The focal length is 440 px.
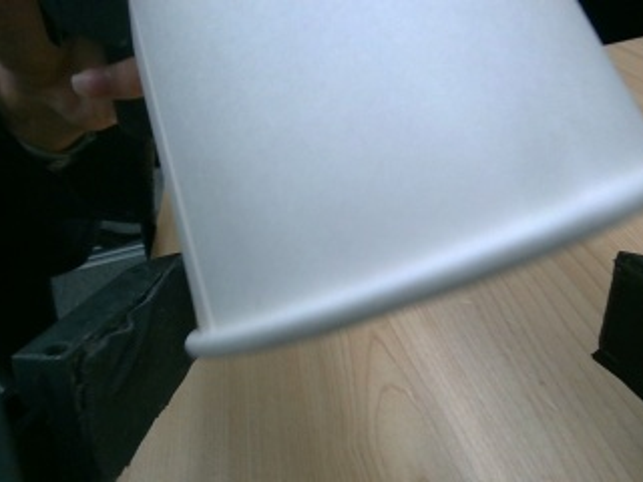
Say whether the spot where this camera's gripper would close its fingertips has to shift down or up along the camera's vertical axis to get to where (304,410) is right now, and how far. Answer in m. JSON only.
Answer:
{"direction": "down", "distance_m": 0.071}

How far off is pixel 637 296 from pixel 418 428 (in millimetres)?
132

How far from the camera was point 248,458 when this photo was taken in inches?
7.40

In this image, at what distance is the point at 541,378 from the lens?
0.19 meters

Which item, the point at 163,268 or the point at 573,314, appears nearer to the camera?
the point at 163,268

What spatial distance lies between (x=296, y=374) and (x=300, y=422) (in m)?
0.03

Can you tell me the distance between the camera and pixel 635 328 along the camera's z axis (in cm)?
7.3

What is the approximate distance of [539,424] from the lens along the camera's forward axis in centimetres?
17.3

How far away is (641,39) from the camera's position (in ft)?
1.41

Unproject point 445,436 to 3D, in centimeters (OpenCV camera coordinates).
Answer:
(5.2, 8.2, 17.8)

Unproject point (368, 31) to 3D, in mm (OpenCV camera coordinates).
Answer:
(7, -29, 60)

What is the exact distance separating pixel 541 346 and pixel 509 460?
58mm

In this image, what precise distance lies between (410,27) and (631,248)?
0.24 metres

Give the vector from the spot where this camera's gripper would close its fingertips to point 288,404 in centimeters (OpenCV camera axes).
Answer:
(-3.3, 6.9, 9.2)

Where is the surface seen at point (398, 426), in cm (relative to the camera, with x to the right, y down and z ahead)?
(3.3, 8.0, 18.5)

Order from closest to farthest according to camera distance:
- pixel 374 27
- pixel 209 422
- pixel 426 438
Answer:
pixel 374 27 < pixel 426 438 < pixel 209 422

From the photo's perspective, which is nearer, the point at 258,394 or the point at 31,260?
the point at 258,394

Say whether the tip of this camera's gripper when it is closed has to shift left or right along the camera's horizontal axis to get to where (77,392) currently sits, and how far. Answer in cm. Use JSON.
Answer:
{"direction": "left", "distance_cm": 4.9}

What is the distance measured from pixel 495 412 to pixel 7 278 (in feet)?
1.12

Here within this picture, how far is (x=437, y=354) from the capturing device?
207mm

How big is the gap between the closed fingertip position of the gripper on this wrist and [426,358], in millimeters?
113

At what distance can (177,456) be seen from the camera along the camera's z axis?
0.20m

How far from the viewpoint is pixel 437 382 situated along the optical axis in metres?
0.20

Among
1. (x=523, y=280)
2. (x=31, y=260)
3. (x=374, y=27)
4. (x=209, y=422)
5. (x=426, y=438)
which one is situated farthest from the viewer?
(x=31, y=260)

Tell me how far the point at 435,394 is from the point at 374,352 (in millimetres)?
36

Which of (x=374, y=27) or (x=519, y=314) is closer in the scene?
(x=374, y=27)

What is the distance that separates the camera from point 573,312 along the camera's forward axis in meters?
0.21
